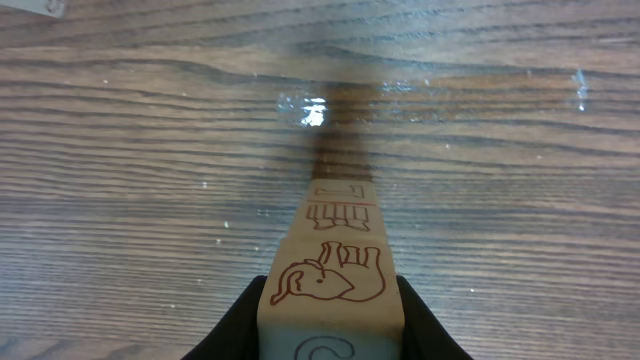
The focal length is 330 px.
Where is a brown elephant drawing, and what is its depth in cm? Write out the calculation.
Pixel: (343, 275)
Edges: (281, 274), (380, 270)
Apparent size = √((380 - 281)² + (274 - 270)²) = 99 px
Real size ≈ 2.5 cm
Distance = focal length · real size / apparent size = 330 · 2.5 / 99 = 8.3 cm
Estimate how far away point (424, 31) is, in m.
0.13
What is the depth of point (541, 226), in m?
0.15
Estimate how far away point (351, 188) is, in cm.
14.1
